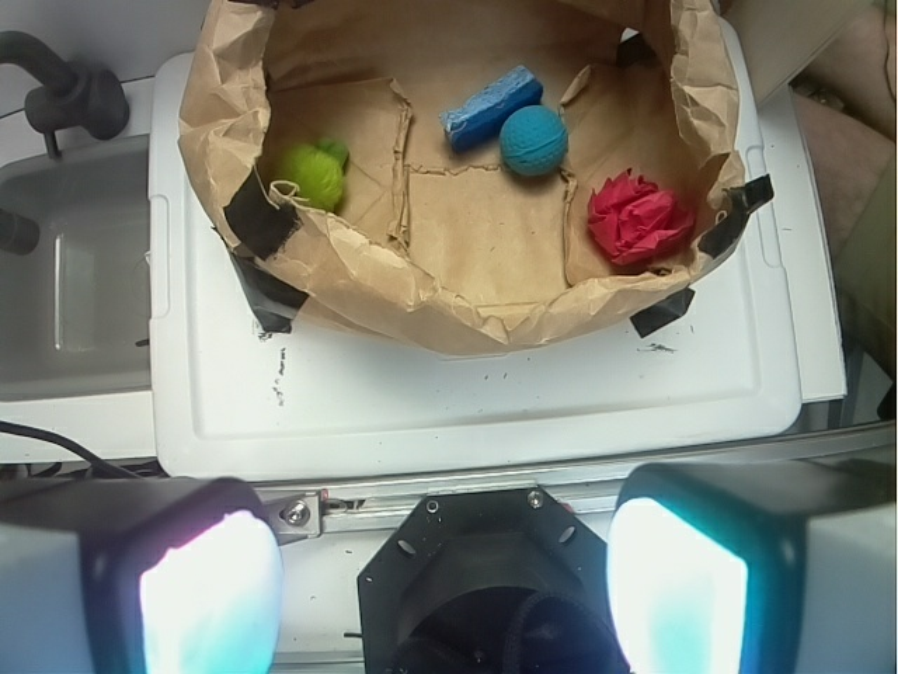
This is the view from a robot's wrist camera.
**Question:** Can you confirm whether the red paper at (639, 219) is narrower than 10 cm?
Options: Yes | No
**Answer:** Yes

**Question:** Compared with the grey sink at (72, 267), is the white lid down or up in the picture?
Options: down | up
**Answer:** down

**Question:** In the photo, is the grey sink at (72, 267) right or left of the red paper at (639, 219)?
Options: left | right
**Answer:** left

